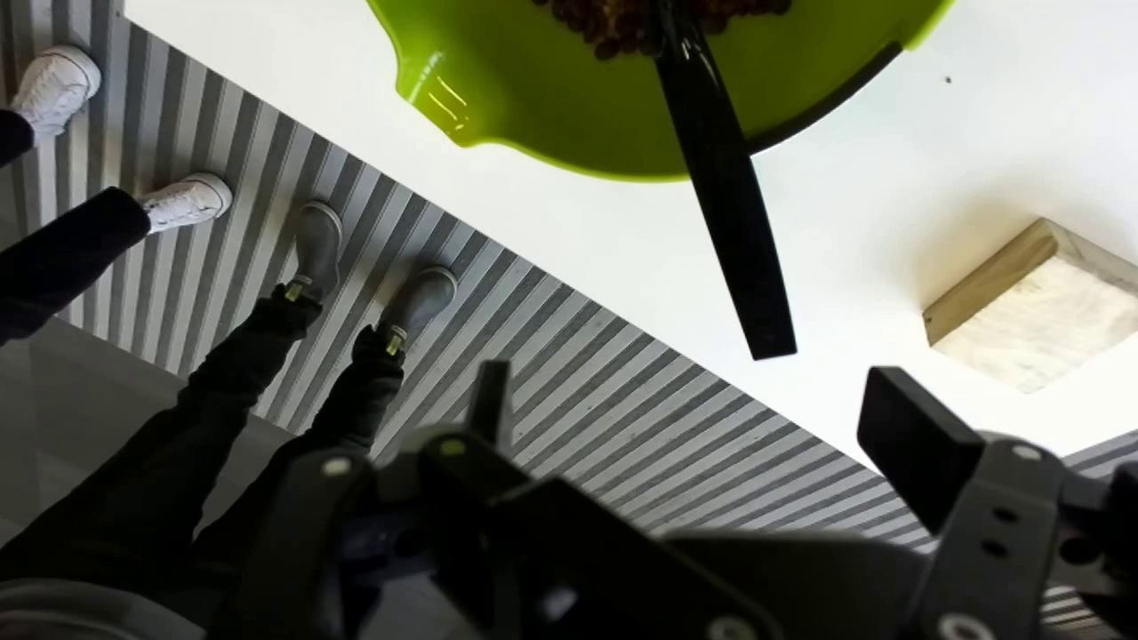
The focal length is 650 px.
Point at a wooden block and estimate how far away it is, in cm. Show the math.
Position in the image: (1041, 309)
Edge pixels: (994, 255), (1081, 365)
Size in pixels = √((1081 − 994)² + (365 − 255)²) = 140 px
True size ≈ 7.3 cm
Distance = focal length × true size ÷ size in pixels = 650 × 7.3 ÷ 140 = 33.9 cm
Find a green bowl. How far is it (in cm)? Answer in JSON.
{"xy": [503, 76], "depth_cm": 25.5}
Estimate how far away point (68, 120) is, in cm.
135.2
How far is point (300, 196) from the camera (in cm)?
140.8
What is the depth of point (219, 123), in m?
1.308
